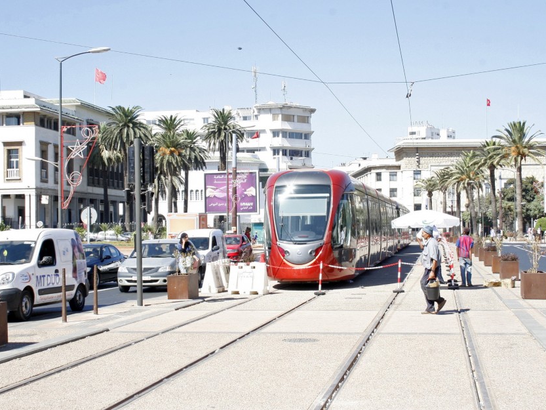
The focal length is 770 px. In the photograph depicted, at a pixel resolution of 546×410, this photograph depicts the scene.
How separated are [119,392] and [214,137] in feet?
226

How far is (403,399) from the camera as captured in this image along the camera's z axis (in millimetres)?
7729

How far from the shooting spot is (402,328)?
1379 centimetres

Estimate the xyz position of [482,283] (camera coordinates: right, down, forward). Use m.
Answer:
(6.93, 2.60, 25.49)

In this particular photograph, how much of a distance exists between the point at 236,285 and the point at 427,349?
37.8ft

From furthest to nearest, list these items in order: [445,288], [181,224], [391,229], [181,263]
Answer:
[181,224], [391,229], [445,288], [181,263]

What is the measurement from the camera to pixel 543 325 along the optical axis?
1351cm

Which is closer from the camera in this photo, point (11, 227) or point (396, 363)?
point (396, 363)

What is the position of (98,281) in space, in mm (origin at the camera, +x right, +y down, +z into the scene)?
(-6013, 2623, 26768)

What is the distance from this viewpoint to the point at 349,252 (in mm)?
24086

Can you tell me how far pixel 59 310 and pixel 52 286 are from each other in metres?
1.82

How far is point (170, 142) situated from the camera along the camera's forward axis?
73545mm

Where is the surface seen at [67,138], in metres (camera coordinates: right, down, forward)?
(-19.90, -6.47, 75.09)

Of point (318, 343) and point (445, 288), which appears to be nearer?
point (318, 343)

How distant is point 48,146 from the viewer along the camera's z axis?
71536 mm

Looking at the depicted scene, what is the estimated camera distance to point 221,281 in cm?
2321

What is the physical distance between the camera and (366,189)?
98.7ft

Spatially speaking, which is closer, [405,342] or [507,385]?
[507,385]

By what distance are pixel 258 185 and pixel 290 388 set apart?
164 ft

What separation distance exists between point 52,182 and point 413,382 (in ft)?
224

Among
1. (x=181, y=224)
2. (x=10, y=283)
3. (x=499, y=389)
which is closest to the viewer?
(x=499, y=389)

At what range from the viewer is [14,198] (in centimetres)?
7264

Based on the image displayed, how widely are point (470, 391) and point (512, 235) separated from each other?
3990cm
